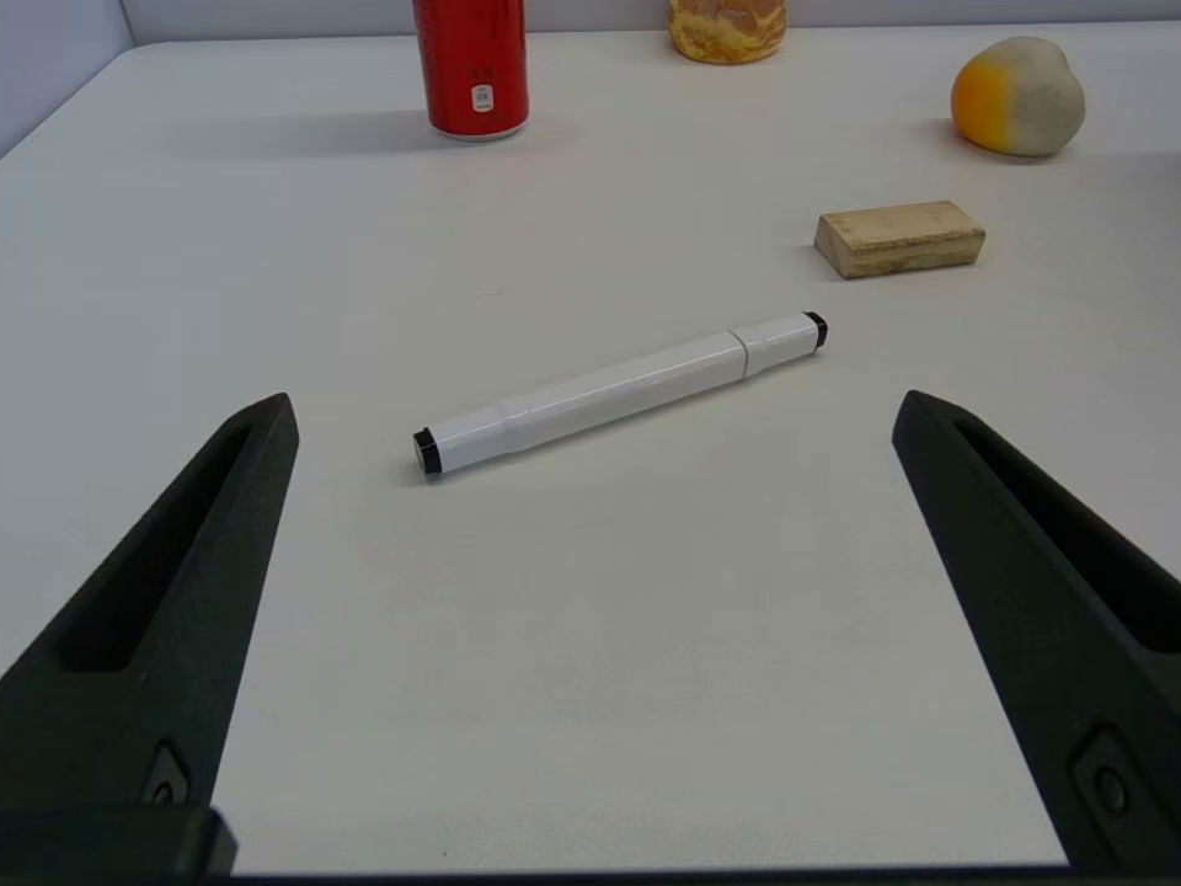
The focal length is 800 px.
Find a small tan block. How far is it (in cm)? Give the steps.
Position in the image: (920, 235)
Edge pixels: (817, 248), (984, 230)
Apparent span = √((984 − 817)² + (248 − 230)²) = 168 px
Actual span ≈ 6.7 cm
Distance from the camera = focal length × actual span / apparent span = 800 × 6.7 / 168 = 31.9 cm
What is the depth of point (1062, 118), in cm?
39.7
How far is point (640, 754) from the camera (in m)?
0.185
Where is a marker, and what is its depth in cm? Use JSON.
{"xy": [723, 358], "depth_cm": 27.7}
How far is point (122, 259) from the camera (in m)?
0.363
